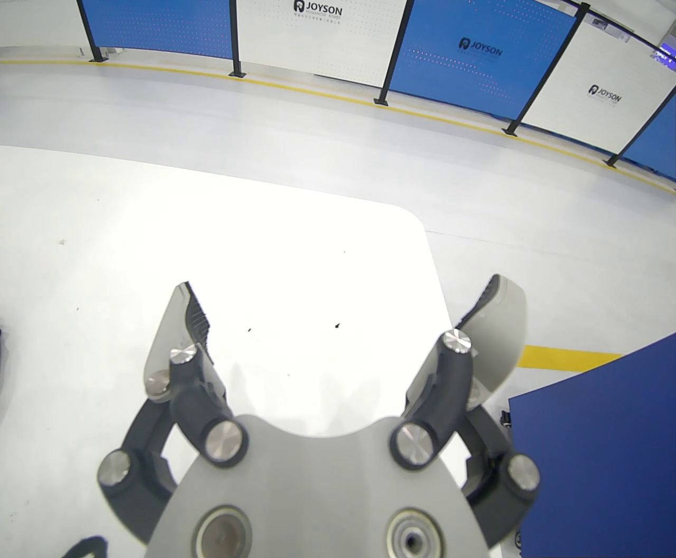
- point 327,205 depth: 0.40 m
- more distant of point 529,175 / point 185,189: point 529,175
- distance camera to point 175,26: 2.14 m
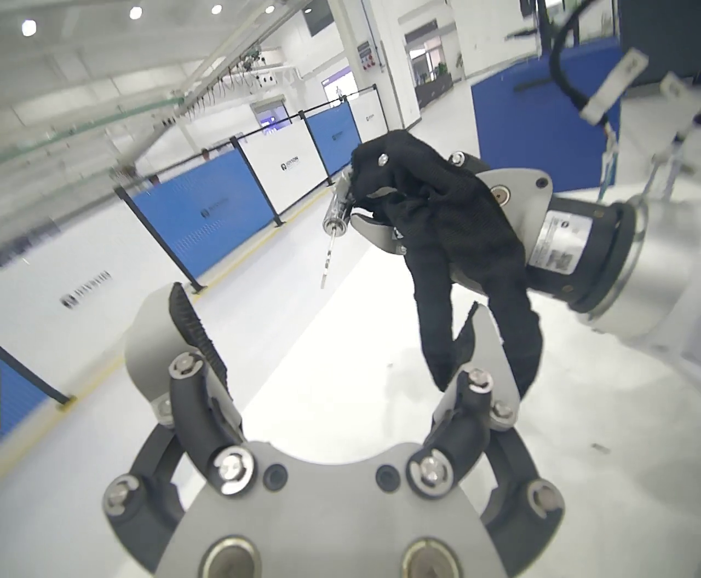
- the key located at 335,219 depth: 0.18 m
- more distant of point 345,292 / point 589,535: point 345,292
- distance camera to point 164,158: 4.85 m
